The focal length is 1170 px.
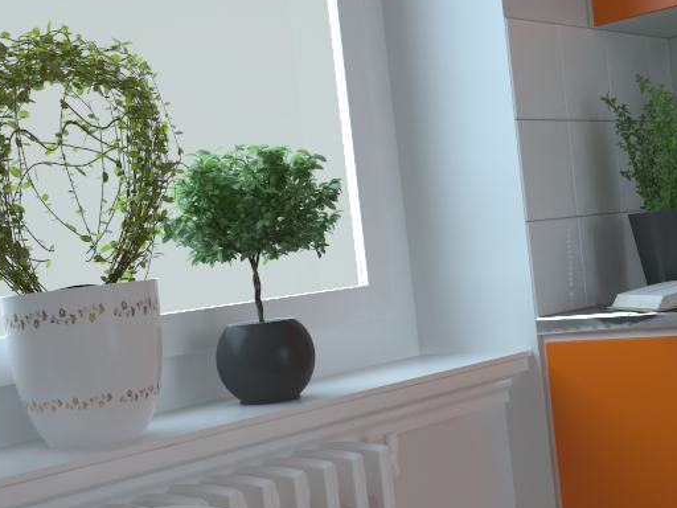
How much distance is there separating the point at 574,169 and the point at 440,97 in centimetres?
30

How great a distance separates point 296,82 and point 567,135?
22.1 inches

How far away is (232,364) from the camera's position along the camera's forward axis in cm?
176

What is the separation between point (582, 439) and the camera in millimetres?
2161

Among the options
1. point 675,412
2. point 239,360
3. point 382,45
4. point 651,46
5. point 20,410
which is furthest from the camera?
point 651,46

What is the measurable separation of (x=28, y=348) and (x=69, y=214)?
30 cm

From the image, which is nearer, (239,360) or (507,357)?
(239,360)

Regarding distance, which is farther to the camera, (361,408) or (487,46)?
(487,46)

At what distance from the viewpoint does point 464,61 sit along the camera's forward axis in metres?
2.27

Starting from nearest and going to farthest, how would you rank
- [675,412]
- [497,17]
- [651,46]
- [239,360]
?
1. [239,360]
2. [675,412]
3. [497,17]
4. [651,46]

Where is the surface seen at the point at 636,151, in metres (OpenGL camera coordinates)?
(0.57, 0.19, -2.35)

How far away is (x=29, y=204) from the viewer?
1661 mm

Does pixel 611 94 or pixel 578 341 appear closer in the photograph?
pixel 578 341

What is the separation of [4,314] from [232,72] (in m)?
0.69

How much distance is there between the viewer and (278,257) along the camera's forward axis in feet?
6.14

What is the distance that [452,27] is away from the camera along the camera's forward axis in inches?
89.8

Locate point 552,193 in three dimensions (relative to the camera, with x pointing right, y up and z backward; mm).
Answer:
(398, 111, -2283)

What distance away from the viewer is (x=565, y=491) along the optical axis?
7.18 ft

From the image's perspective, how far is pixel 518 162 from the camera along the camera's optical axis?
7.25 ft

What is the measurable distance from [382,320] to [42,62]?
3.16 feet

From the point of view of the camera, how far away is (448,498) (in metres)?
2.09

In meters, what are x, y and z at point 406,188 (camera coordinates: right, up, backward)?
(0.13, 0.13, -2.37)

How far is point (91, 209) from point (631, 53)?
1333 millimetres
